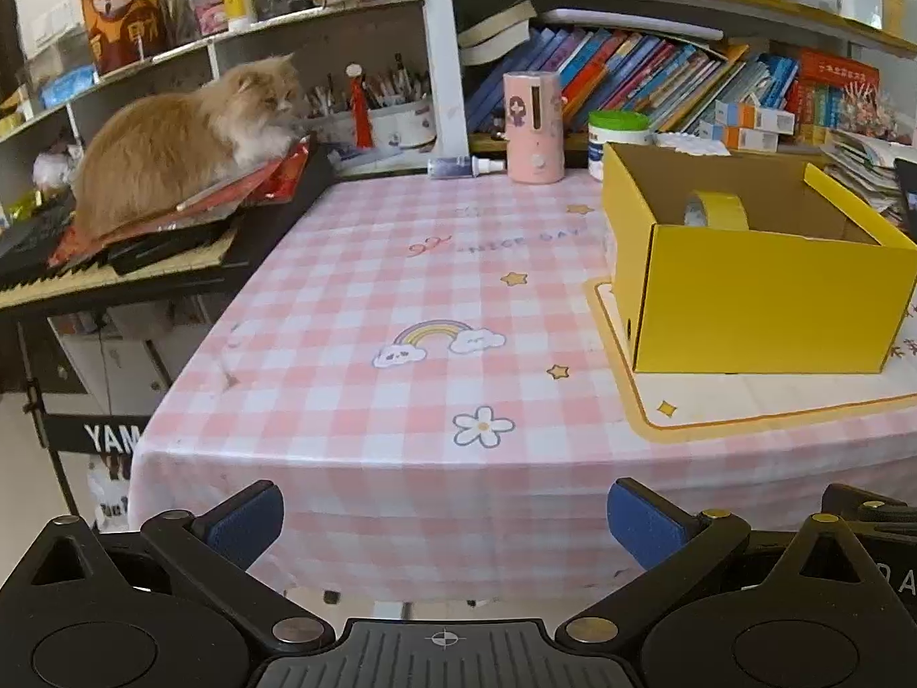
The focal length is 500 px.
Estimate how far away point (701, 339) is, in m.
0.322
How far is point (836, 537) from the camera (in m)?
0.071
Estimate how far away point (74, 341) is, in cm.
114.9
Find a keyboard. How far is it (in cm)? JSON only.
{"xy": [83, 279], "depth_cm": 61.0}
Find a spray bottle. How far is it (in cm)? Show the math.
Position in the image: (464, 166)
Edges: (427, 169), (505, 164)
Apparent size = √((505 - 427)² + (169 - 164)²) = 78 px
Physical size ≈ 11.8 cm
Distance = focal length × physical size / apparent size = 500 × 11.8 / 78 = 75.6 cm
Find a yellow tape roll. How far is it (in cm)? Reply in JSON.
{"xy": [715, 210], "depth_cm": 39.9}
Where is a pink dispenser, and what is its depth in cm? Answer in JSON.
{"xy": [534, 126], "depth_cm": 63.9}
